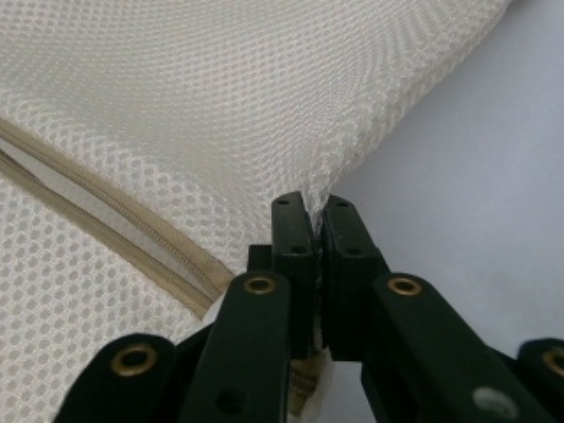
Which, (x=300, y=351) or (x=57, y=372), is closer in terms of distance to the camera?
(x=300, y=351)

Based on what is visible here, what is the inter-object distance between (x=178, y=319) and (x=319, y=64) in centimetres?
12.2

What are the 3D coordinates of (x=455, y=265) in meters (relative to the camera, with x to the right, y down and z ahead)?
(0.061, 0.019, 0.136)

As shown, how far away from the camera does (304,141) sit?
138 millimetres

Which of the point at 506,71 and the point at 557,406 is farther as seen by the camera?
the point at 506,71

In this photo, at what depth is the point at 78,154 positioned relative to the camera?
13.7 cm

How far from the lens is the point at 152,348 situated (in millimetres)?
57

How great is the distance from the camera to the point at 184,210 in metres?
0.12

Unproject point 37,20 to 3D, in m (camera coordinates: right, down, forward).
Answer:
(-0.123, -0.097, 0.190)

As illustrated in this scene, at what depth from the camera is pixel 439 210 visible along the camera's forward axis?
0.479 ft

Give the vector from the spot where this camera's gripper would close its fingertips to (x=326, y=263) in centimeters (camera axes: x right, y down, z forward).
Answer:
(0.3, 0.5, -2.9)

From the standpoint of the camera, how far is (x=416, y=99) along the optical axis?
0.441 feet

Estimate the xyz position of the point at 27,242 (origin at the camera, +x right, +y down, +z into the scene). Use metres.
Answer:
(-0.083, 0.010, 0.123)

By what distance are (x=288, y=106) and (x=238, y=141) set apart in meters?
0.03

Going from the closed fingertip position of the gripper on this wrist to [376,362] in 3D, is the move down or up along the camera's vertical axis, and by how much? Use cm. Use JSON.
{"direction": "down", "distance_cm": 2.1}

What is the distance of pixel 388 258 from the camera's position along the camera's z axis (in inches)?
5.47

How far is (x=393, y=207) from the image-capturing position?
0.15 metres

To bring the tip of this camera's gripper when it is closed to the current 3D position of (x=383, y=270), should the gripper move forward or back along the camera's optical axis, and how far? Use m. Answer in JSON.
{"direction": "back", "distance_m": 0.037}

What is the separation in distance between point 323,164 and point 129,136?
79 mm

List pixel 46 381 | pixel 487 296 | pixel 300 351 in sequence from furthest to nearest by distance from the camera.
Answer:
pixel 487 296, pixel 46 381, pixel 300 351

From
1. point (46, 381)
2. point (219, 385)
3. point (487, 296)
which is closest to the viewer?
point (219, 385)

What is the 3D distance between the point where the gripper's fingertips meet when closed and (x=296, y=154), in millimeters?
35

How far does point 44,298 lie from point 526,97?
0.20 meters

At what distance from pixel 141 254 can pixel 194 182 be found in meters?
0.03

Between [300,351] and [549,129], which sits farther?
[549,129]

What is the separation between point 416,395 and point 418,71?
110 millimetres

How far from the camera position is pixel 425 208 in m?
0.15
